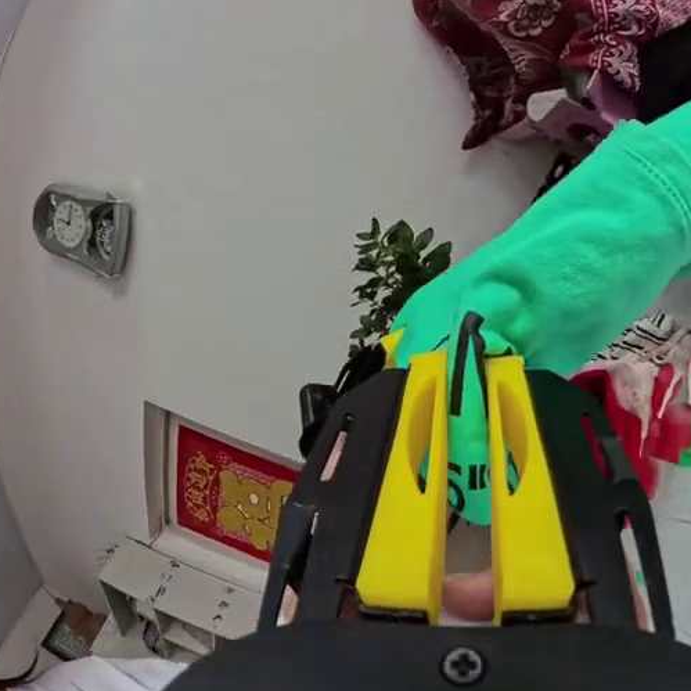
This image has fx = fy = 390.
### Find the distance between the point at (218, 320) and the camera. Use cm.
Around 151.8 centimetres.

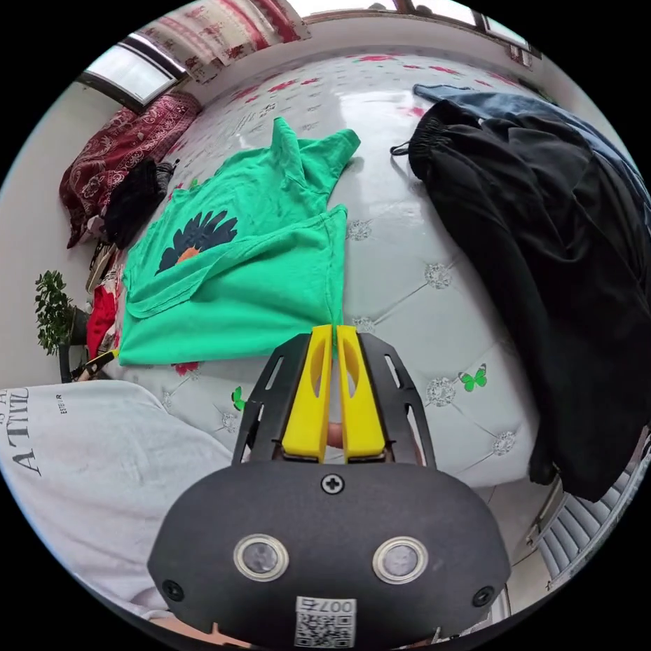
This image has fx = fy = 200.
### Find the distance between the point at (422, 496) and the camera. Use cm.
Around 3.7 centimetres.

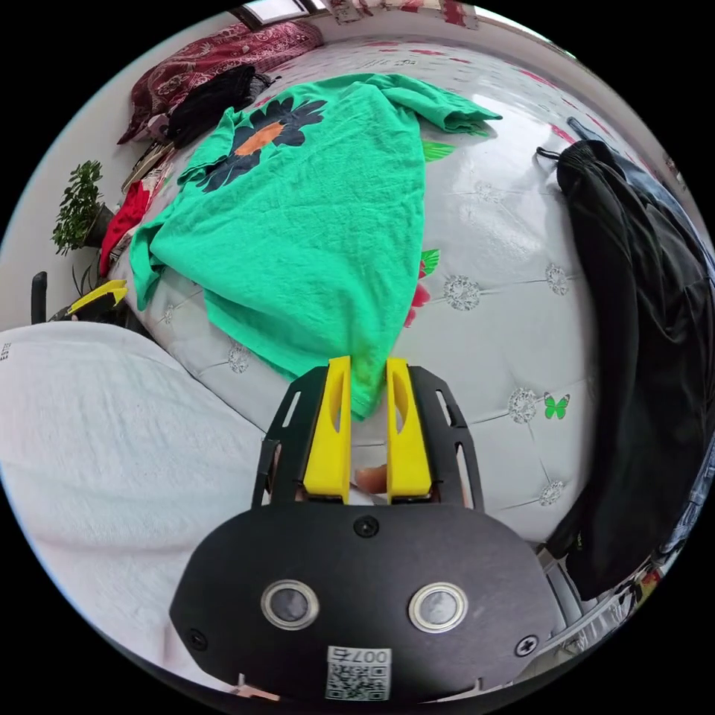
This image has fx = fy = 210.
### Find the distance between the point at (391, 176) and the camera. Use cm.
Around 17.5 centimetres.

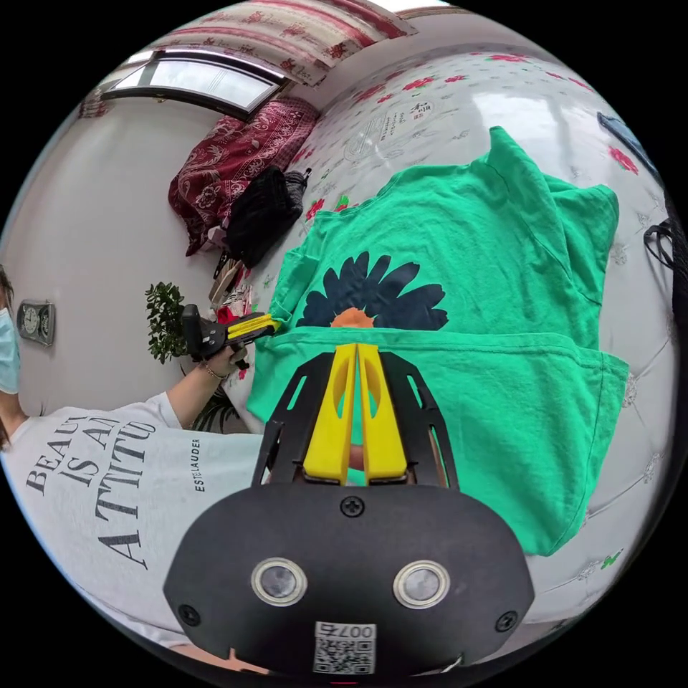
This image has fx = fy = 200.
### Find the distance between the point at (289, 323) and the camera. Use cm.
Around 49.4 centimetres.

